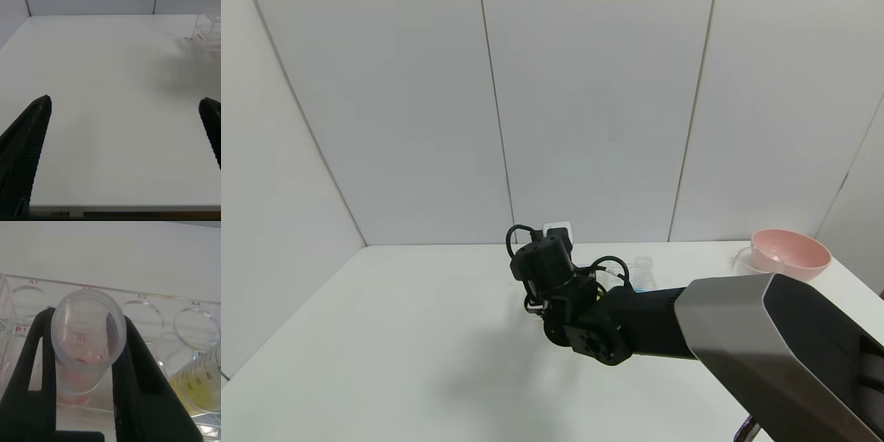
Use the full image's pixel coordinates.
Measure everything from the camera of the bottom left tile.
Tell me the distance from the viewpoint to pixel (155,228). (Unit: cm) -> Approx. 30.6 cm
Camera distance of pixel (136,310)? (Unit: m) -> Approx. 0.238 m
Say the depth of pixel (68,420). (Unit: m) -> Approx. 0.179 m
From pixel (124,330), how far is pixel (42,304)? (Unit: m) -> Approx. 0.139 m
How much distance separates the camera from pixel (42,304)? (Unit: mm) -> Approx. 219 mm
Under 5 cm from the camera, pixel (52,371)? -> No
